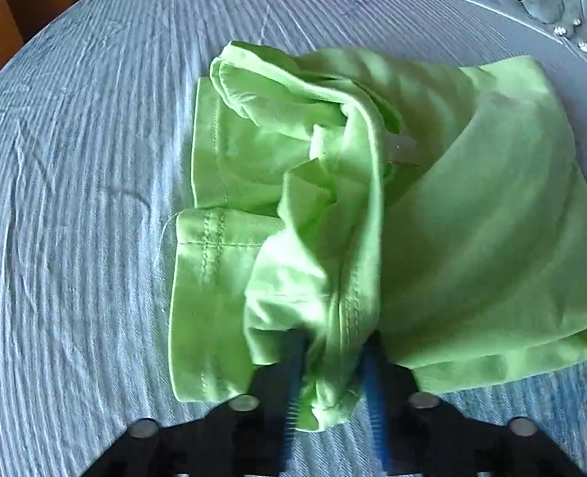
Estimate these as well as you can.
> What distance separates the shirt @ (468,212) from point (273,59), in mm?
131
> What distance separates point (546,330) from point (295,472), in mm?
124
> What distance separates point (72,143) from point (545,231), in mm?
304
> What distance separates point (503,1) from point (96,329), in mm?
538
> hey which is further back, point (72,143) or point (295,472)
point (72,143)
> Which is the closer of the two, point (503,1) or the shirt @ (468,212)?
shirt @ (468,212)
> Which one is closer to the lens, point (545,231) or point (96,329), in this image?
point (545,231)
